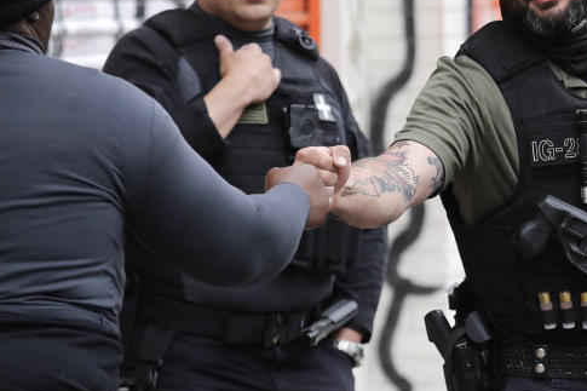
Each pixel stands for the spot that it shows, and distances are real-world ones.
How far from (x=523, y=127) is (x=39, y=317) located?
2074 mm

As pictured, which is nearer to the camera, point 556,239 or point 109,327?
point 109,327

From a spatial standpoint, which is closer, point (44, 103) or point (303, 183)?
point (44, 103)

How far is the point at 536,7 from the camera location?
278 inches

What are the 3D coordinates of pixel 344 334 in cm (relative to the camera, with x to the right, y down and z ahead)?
(14, 38, 858)

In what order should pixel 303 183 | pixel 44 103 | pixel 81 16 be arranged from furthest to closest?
pixel 81 16 → pixel 303 183 → pixel 44 103

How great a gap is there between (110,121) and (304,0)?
6.14 m

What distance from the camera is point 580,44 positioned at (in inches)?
281

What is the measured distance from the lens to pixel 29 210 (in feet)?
16.8

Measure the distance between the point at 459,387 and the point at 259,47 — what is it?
1.50 m

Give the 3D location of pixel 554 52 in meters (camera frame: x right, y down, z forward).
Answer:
(0.59, -0.32, 7.13)

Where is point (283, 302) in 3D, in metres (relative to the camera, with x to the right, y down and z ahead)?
(-0.03, 0.28, 8.17)

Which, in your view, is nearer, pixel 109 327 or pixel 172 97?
pixel 109 327

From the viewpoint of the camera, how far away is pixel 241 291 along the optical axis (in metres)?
8.07

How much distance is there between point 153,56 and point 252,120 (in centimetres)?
31

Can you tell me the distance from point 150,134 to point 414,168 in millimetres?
1309

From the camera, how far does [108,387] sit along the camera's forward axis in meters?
5.35

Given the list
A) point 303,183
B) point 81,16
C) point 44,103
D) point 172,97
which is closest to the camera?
point 44,103

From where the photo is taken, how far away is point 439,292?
11.4 metres

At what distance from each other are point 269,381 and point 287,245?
2.47 meters

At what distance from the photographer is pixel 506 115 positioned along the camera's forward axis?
6947 millimetres

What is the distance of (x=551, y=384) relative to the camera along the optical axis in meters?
7.05

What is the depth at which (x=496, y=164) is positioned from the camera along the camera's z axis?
22.9 feet
